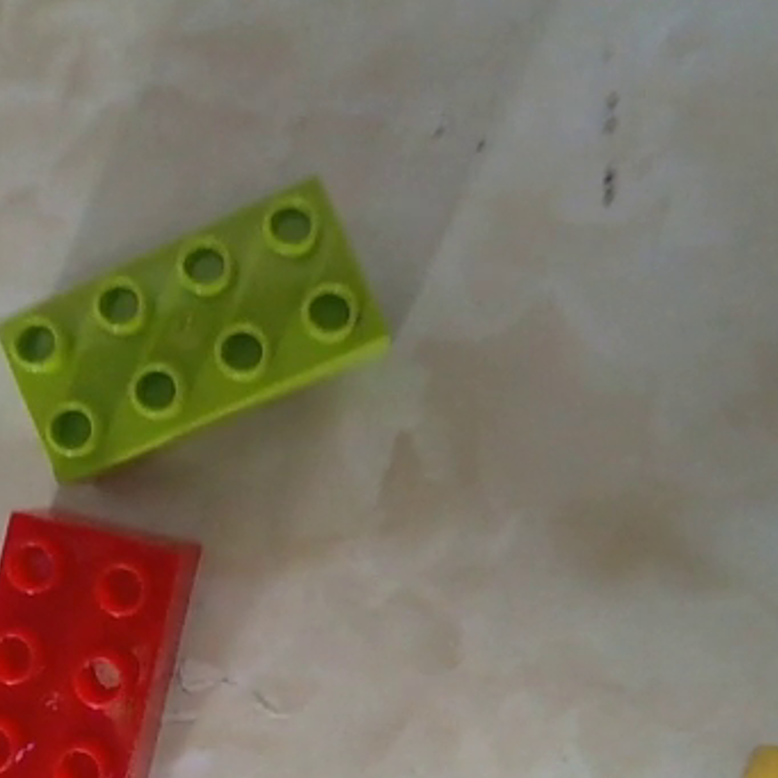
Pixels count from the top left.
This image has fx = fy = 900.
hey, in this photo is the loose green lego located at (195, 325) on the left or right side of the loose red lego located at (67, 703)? Right.
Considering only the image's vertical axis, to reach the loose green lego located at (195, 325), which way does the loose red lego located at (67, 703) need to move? Up.
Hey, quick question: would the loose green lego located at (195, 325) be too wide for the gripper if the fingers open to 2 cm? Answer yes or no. Yes.
